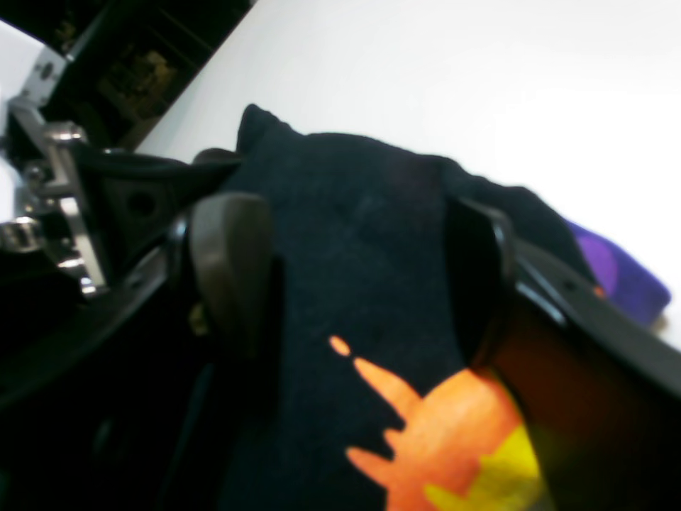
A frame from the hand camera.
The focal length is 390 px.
The z-distance from the camera to the table near (610, 106) is 14 centimeters.
The z-distance from the camera to the point at (222, 130) is 35 centimeters.
The z-distance from the camera to the point at (599, 475) is 6 centimeters.
The z-distance from the camera to the point at (486, 241) is 8 centimeters.
